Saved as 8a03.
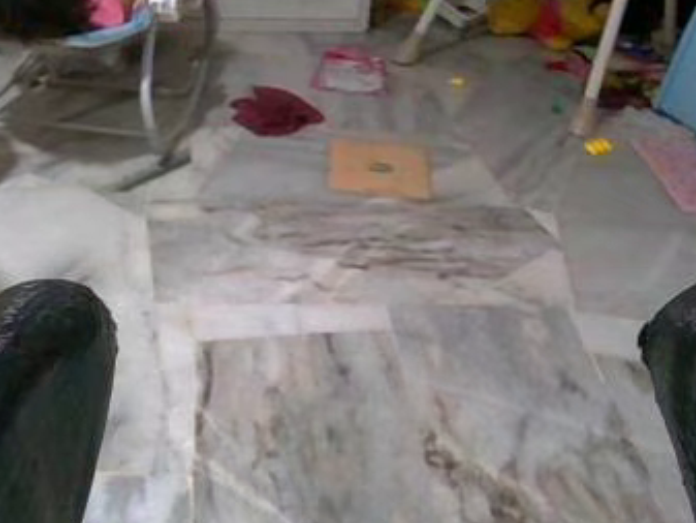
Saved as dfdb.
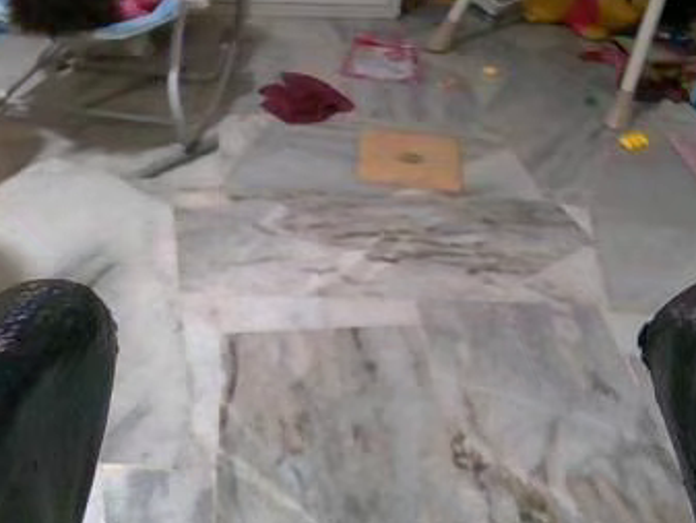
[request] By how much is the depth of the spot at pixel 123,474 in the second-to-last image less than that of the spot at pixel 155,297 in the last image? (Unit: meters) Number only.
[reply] 0.240
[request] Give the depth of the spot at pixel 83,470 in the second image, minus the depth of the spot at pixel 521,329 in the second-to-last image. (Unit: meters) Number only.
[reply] -1.255
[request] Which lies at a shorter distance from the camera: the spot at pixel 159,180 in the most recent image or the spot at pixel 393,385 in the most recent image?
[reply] spot at pixel 393,385 in the most recent image
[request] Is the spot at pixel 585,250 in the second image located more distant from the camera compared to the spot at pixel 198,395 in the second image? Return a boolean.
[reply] true
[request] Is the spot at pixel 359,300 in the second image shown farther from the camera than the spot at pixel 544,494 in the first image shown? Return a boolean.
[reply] true
